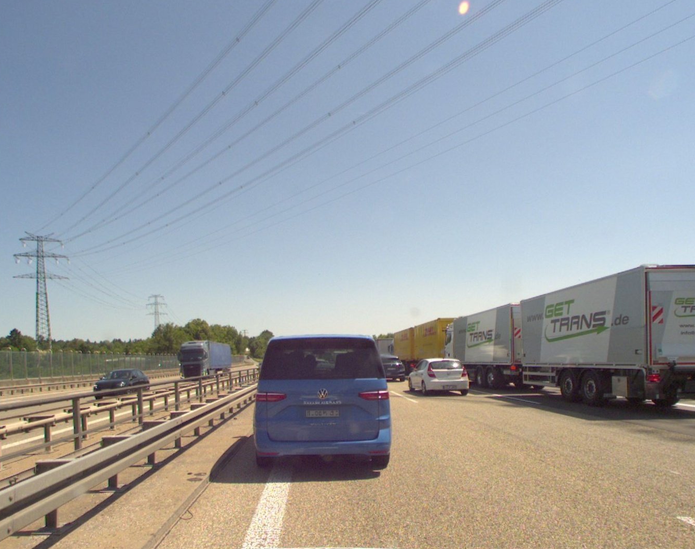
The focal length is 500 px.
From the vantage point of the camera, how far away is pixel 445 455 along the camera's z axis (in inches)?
297

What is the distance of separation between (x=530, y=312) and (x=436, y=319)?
569 inches

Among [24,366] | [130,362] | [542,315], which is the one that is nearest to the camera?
[542,315]

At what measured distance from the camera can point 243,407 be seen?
14585mm

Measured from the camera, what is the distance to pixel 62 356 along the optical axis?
147ft

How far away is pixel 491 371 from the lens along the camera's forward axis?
23.4 meters

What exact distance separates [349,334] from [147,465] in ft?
10.9

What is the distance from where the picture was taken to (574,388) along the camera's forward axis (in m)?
16.0

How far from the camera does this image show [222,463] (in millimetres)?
6807

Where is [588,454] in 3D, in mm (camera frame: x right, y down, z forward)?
(3673, 2727, 7660)

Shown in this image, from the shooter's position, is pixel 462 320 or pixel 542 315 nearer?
pixel 542 315

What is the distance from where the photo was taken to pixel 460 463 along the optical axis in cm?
704

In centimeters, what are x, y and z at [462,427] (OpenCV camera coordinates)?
(244, 325, 1064)

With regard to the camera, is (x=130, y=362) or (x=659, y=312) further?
(x=130, y=362)

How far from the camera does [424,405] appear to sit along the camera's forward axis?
15514 millimetres

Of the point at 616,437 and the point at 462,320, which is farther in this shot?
the point at 462,320

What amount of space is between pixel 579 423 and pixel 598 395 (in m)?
4.19

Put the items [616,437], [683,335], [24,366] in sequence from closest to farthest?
[616,437], [683,335], [24,366]

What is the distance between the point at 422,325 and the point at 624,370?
2379 cm

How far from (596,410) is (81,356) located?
160 feet

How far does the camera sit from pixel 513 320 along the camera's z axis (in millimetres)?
20944

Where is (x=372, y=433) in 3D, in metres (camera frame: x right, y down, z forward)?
(0.31, 2.00, 6.24)

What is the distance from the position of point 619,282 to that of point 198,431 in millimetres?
11393
